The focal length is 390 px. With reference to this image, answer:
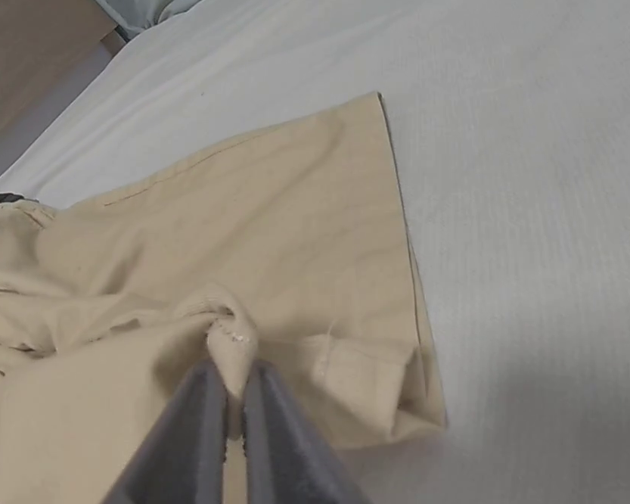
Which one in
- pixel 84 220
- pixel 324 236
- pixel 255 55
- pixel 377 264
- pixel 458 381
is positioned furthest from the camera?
pixel 255 55

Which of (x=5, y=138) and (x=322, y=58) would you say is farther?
(x=5, y=138)

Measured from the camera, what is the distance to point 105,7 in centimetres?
102.1

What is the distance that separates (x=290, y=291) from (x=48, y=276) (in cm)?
18.2

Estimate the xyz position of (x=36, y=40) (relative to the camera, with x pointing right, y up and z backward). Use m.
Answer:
(-0.824, 0.605, -0.859)

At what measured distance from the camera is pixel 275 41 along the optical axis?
0.407m

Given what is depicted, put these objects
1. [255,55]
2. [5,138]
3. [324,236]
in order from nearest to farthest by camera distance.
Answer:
[324,236] → [255,55] → [5,138]

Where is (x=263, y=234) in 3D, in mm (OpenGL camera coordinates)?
(-26, 8, -204)

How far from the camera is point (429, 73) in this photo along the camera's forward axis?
0.762 ft

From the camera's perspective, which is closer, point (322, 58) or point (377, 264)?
point (377, 264)

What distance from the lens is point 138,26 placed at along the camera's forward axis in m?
1.088

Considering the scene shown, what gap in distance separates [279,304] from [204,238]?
0.237 feet

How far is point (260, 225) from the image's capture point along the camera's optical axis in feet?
0.689

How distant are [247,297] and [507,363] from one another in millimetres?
110

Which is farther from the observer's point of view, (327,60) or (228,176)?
(327,60)

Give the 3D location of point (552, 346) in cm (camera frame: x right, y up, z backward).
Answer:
(7.5, -3.2, -12.0)

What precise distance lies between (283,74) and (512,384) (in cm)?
31.1

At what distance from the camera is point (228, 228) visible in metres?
0.221

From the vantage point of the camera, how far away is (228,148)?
285 millimetres

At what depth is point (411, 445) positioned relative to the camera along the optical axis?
0.402ft

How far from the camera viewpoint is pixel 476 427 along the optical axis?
0.118 metres

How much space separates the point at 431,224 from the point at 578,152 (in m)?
0.071

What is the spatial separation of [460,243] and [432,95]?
0.350 ft
